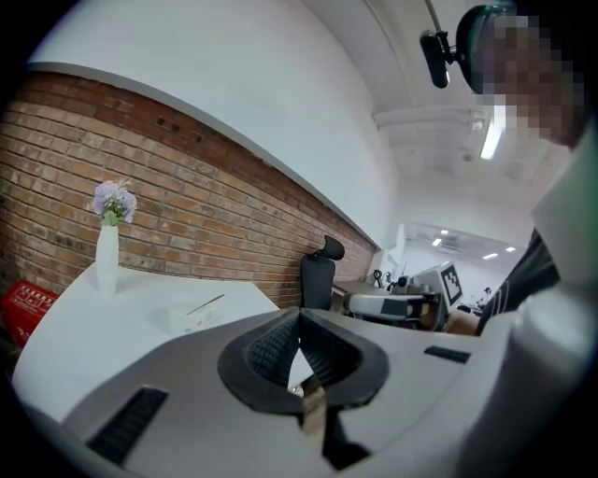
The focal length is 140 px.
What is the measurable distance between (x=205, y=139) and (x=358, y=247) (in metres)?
2.010

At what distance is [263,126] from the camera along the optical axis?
21.10 inches

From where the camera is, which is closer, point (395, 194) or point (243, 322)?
point (243, 322)

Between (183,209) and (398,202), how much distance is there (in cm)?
335.7

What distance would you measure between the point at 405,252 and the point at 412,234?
832 millimetres

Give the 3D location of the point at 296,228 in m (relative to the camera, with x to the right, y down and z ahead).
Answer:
(-0.021, -0.078, 1.018)

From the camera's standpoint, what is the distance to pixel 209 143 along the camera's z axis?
51.6cm

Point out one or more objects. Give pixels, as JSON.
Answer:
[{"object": "container", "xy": [189, 316]}]

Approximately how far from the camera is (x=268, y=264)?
90.6 centimetres

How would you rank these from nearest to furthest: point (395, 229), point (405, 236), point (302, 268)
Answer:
point (302, 268) → point (395, 229) → point (405, 236)

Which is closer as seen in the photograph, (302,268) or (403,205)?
(302,268)

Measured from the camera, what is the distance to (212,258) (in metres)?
0.646

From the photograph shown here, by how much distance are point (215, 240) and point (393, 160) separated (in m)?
3.061

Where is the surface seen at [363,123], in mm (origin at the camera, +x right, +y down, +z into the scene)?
(664, -1211, 1161)

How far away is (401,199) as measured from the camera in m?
2.533

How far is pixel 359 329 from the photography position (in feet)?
0.233

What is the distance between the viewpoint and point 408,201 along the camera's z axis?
95.99 inches

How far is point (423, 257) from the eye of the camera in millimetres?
4901
